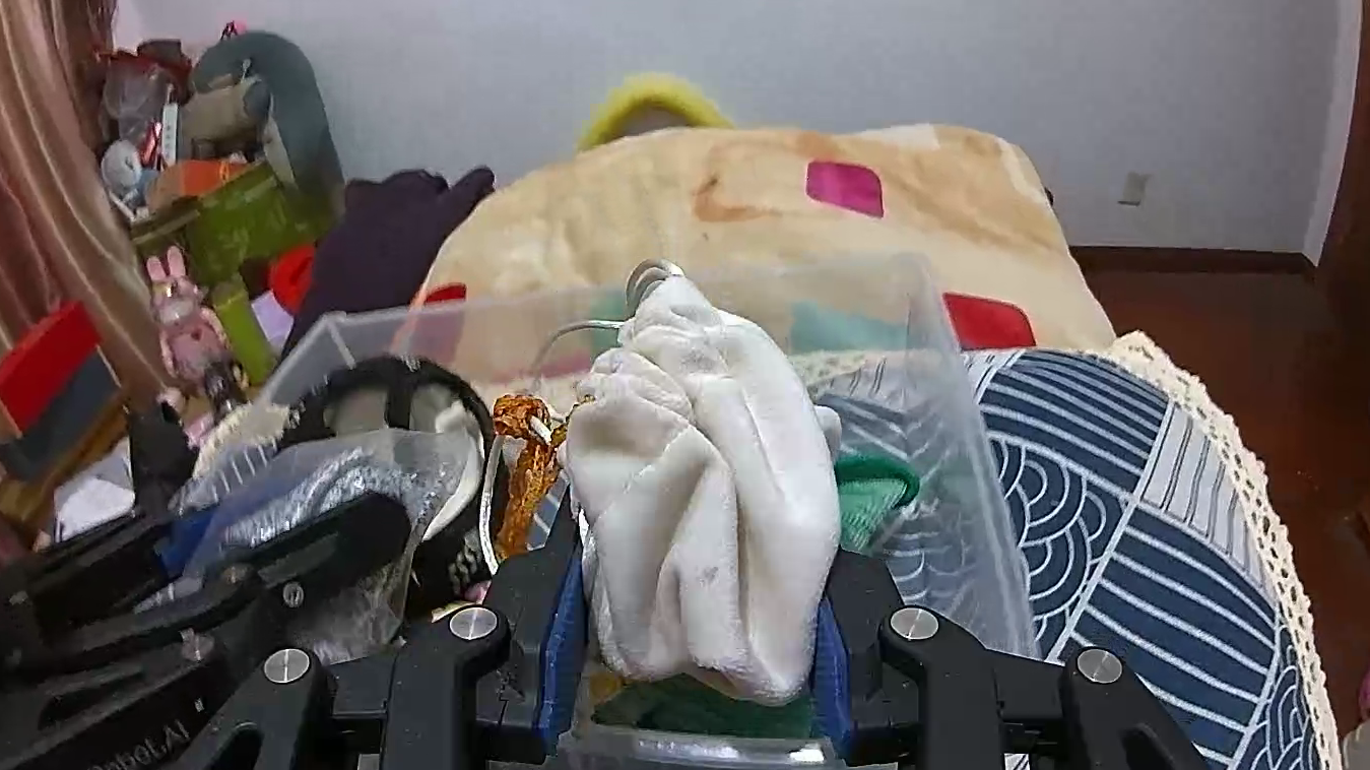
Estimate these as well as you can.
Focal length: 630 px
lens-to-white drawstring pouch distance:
9.4 cm
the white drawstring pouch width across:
4.4 cm
